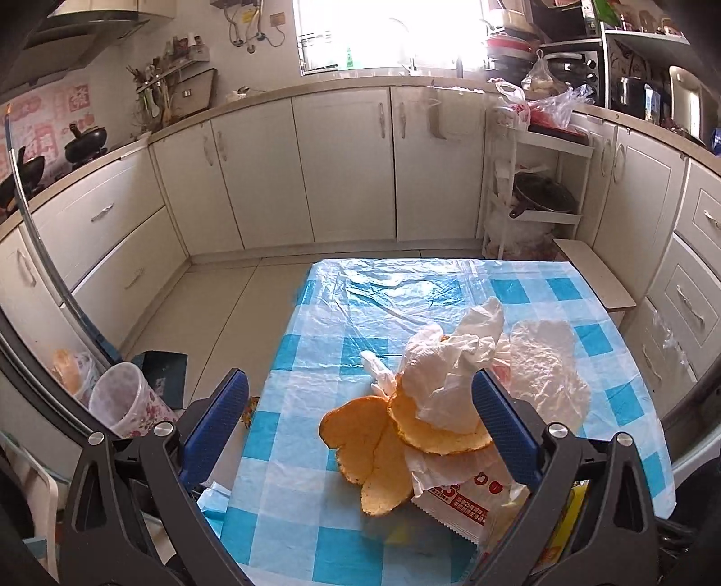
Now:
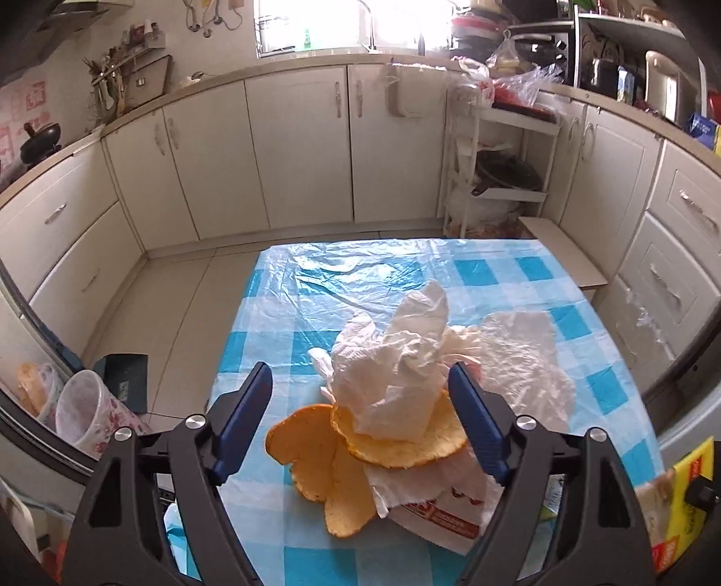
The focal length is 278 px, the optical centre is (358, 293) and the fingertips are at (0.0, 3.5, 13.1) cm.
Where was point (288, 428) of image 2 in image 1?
[340, 416]
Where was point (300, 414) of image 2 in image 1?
[354, 404]
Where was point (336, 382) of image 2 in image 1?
[406, 374]
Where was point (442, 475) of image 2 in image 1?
[474, 462]
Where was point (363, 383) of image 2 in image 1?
[428, 376]
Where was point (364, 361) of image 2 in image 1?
[431, 356]
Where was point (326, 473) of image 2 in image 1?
[367, 459]
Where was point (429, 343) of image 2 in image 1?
[485, 345]
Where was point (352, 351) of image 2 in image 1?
[422, 349]
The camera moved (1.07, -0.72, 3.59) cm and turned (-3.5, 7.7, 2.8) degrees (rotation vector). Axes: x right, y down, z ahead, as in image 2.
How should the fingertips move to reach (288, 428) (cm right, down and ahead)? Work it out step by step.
In image 1: (340, 416)
Lens distortion: too large to triangulate
Estimated depth ≈ 17.6 cm
Right of the camera ≈ -4.9 cm
Down from the camera ≈ 9.6 cm
From the fingertips = (right, down, depth) - fingertips = (-4.9, 9.6, 17.6) - (0.0, 3.5, 13.1) = (-4.9, 6.1, 4.5) cm
Between the fingers? no
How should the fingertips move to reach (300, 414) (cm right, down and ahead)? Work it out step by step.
In image 1: (354, 404)
Lens distortion: too large to triangulate
Estimated depth ≈ 18.0 cm
Right of the camera ≈ -4.1 cm
Down from the camera ≈ 8.6 cm
From the fingertips = (right, down, depth) - fingertips = (-4.1, 8.6, 18.0) - (0.0, 3.5, 13.1) = (-4.1, 5.1, 4.9) cm
Between the fingers? no
